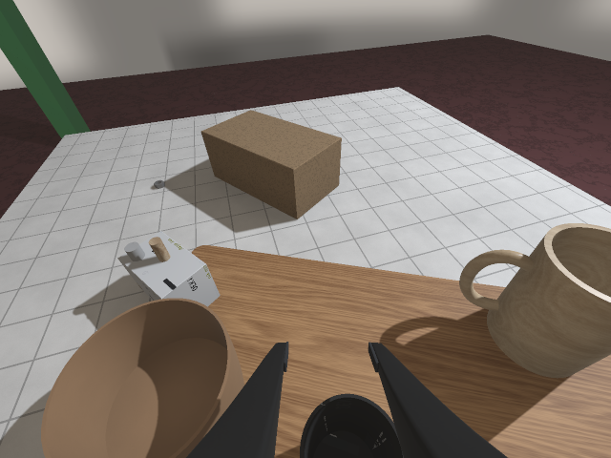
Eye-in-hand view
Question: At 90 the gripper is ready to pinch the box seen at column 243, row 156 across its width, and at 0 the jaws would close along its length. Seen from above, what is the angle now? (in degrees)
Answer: roughly 39 degrees

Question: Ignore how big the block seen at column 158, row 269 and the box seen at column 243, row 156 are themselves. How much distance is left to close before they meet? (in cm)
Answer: roughly 13 centimeters

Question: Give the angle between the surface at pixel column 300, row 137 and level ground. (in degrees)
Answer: roughly 0 degrees

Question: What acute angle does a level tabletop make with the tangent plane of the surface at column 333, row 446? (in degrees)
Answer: roughly 0 degrees

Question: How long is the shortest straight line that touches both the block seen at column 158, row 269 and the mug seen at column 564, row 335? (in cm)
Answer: roughly 22 centimeters

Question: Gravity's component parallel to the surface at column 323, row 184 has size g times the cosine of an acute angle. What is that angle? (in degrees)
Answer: roughly 0 degrees

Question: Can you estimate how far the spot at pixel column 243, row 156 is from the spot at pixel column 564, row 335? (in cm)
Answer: roughly 35 centimeters

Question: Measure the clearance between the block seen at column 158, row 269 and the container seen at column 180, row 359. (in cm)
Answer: roughly 1 centimeter

